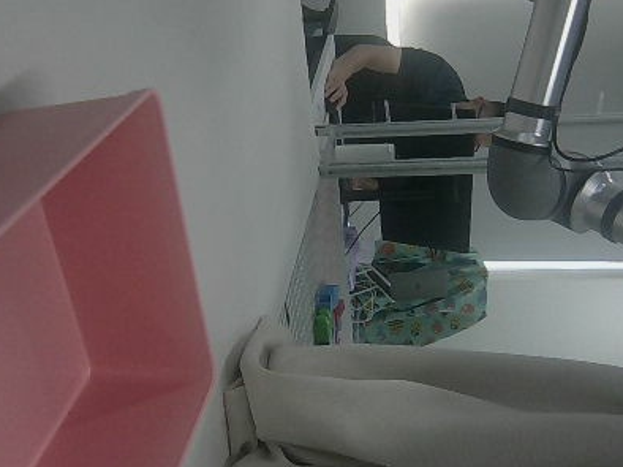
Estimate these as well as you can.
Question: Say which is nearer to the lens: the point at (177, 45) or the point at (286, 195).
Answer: The point at (177, 45).

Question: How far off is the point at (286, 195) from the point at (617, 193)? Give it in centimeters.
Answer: 57.1 cm.

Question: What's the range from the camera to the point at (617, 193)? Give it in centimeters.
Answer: 116.2 cm.

